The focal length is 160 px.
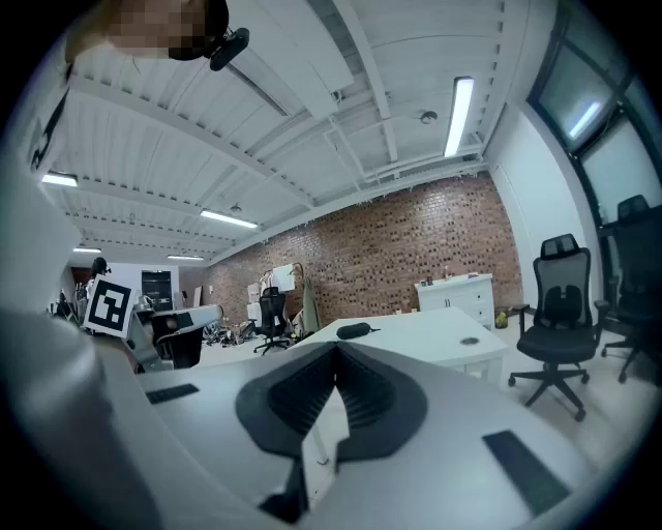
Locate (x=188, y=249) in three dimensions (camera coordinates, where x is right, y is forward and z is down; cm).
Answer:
(-515.0, 433.2, -56.8)

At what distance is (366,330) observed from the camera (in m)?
0.692

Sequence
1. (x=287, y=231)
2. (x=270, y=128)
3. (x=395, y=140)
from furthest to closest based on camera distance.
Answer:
(x=287, y=231) → (x=395, y=140) → (x=270, y=128)

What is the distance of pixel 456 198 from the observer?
2084 millimetres

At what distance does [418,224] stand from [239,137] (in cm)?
286.4

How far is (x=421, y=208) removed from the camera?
2337 mm

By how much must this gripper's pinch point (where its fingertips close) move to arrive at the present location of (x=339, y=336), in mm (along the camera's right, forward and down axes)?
(32, 597, 283)

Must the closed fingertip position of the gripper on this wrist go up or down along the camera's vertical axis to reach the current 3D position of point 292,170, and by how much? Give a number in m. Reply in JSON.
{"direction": "up", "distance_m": 1.624}

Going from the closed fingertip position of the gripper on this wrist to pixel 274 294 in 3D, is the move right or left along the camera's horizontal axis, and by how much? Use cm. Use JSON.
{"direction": "left", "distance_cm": 104.1}

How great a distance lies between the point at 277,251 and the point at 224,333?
2.709 meters

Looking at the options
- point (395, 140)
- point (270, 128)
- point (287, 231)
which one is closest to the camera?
point (270, 128)

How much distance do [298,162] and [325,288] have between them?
2264 mm

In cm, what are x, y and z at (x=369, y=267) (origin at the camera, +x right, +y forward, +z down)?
(61.1, 266.9, 2.7)

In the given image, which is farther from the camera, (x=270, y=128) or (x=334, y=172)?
(x=334, y=172)

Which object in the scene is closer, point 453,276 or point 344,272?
point 453,276

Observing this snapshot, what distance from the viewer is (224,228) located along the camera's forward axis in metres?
3.698

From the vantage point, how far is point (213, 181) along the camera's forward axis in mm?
2016

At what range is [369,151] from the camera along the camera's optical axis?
209.5cm

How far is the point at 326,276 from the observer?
3028 mm

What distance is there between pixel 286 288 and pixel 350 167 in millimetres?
2460

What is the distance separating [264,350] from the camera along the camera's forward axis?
2.500 m

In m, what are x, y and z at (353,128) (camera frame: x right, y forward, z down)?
(0.244, 1.649, -1.792)

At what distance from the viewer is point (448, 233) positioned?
7.028ft

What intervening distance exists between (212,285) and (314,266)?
4.876 m

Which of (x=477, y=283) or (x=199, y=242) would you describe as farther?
(x=199, y=242)

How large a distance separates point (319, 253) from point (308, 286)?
0.750 meters

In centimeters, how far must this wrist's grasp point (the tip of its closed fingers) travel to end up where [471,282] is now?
229.6
